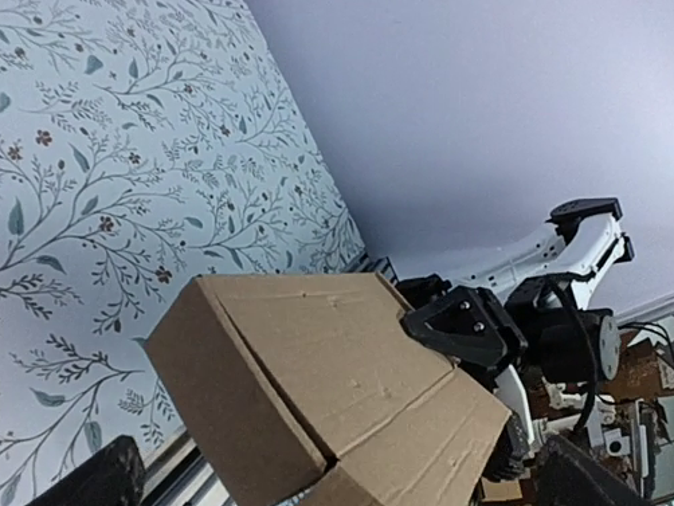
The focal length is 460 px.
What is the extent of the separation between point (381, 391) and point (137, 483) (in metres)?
0.131

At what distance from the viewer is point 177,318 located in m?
0.181

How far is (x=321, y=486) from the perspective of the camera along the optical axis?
0.137 m

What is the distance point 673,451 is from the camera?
272.0 centimetres

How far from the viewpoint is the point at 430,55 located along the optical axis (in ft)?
2.474

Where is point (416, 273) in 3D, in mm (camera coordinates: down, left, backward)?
(39, -154, -874)

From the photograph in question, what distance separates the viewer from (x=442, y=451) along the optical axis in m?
0.181

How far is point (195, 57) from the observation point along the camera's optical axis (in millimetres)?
577

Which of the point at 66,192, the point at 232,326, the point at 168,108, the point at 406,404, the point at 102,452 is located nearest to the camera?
the point at 102,452

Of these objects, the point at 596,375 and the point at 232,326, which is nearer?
the point at 232,326

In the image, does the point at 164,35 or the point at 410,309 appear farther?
the point at 164,35

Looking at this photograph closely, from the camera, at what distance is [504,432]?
28.5 centimetres

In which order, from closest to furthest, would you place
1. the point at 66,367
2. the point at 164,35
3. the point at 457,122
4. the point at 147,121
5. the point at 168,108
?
the point at 66,367 → the point at 147,121 → the point at 168,108 → the point at 164,35 → the point at 457,122

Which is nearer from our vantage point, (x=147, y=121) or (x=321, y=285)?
(x=321, y=285)

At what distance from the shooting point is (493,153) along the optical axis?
762mm

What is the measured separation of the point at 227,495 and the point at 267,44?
80.4cm

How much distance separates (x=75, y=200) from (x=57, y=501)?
345mm

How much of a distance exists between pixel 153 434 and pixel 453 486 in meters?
0.268

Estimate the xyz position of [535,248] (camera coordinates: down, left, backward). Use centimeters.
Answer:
(-0.4, -28.4, -61.6)

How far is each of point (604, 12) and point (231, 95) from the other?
64.4 cm

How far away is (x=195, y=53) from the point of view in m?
0.577

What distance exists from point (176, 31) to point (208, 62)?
6.8cm

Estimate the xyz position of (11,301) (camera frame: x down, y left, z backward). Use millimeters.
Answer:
(37, 232, -270)
